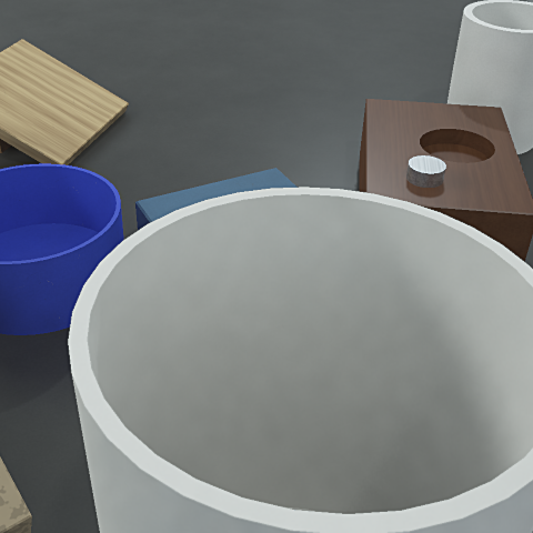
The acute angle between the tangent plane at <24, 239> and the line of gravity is 90 deg.
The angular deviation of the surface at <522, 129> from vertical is 2 deg.
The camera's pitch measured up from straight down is 53 deg.
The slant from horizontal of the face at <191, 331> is 90 deg.
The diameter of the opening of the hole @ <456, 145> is 3 centimetres.
